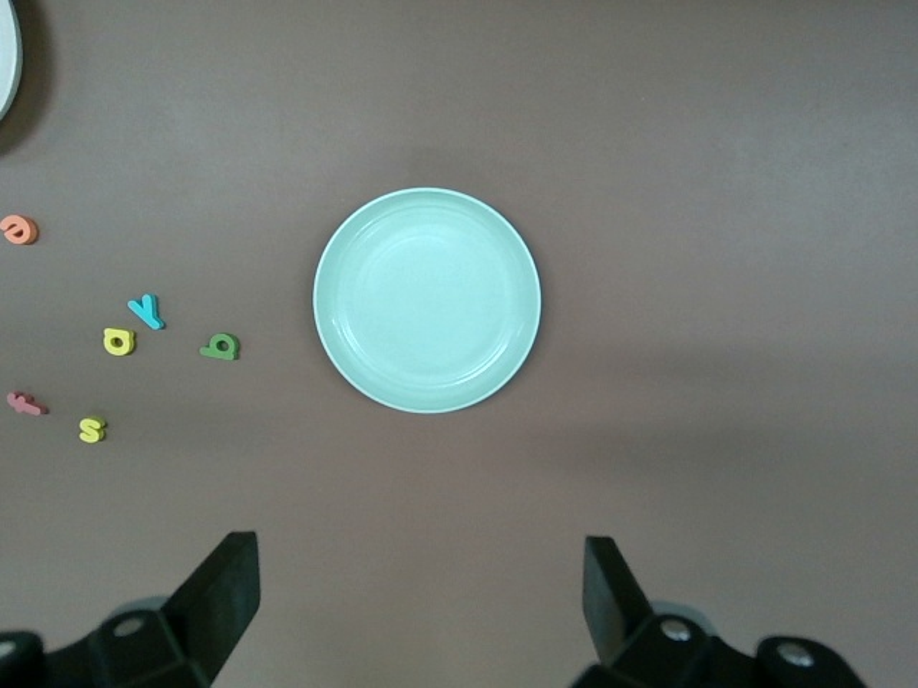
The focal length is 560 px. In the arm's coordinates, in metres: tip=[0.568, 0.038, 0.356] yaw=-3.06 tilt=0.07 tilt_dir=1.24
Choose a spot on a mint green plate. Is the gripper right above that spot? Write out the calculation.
Mint green plate: at (428, 297)
Spot straight below the gripper: (457, 342)
Gap right in the image: about -0.027 m
Gap up in the image: about 0.041 m
Image right, in the arm's axes = (cos(yaw), sin(yaw)) = (cos(-3.06), sin(-3.06)) = (-0.997, -0.082)
Image up, in the arm's axes = (-sin(yaw), cos(yaw)) = (0.082, -0.997)
Move = gap right * image right + gap up * image up = -0.027 * (-0.997, -0.082) + 0.041 * (0.082, -0.997) = (0.030, -0.039) m
New position = tip + move = (0.568, 0.038) + (0.030, -0.039) = (0.598, -0.001) m
Distance to move = sqrt(0.030^2 + (-0.039)^2) = 0.049 m
Lined up (within 0.02 m)? 0.049 >= 0.02, so no
